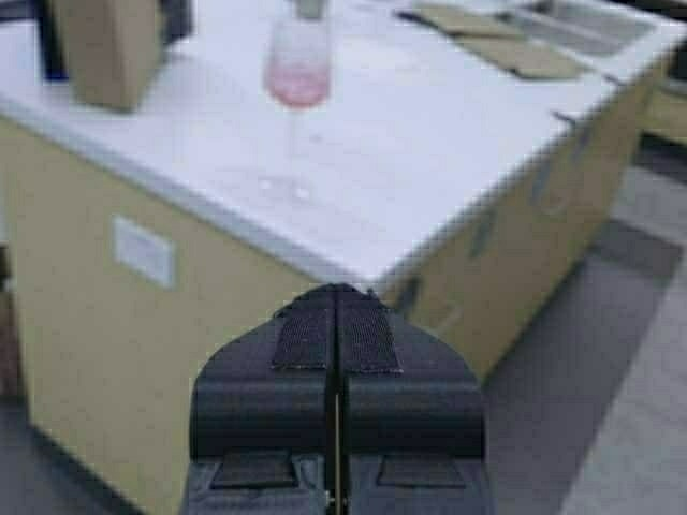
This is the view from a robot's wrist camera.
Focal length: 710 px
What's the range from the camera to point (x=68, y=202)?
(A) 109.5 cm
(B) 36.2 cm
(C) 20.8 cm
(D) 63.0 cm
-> A
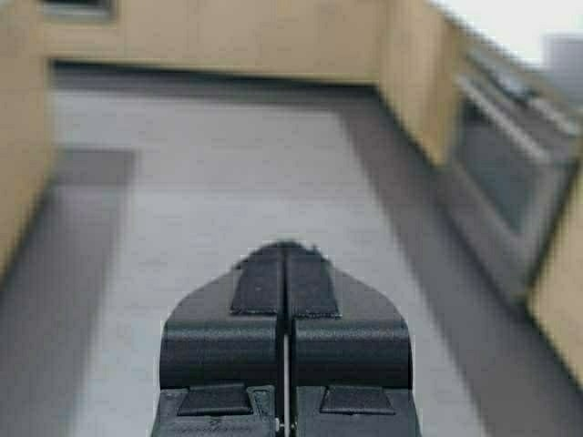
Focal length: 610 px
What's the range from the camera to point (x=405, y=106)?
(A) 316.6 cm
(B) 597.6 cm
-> A
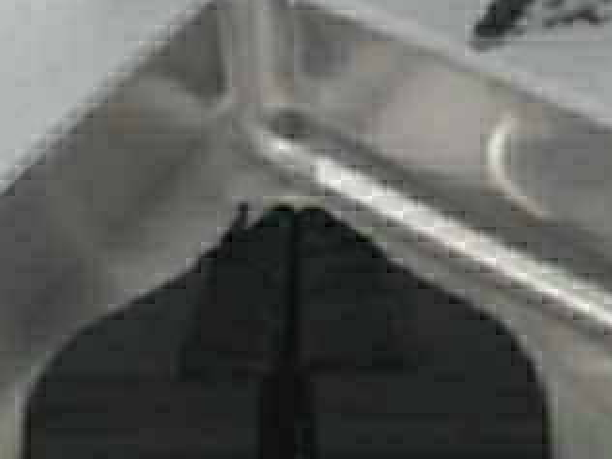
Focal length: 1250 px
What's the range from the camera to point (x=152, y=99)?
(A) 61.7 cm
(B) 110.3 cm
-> A
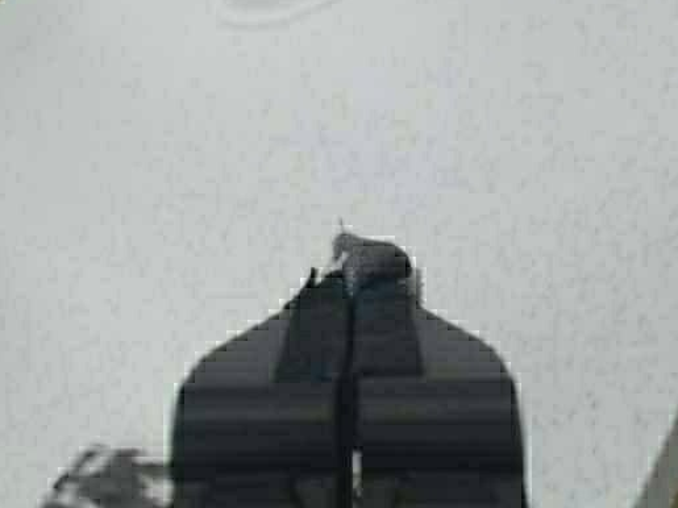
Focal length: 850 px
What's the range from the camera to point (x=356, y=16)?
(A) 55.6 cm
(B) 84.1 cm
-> A
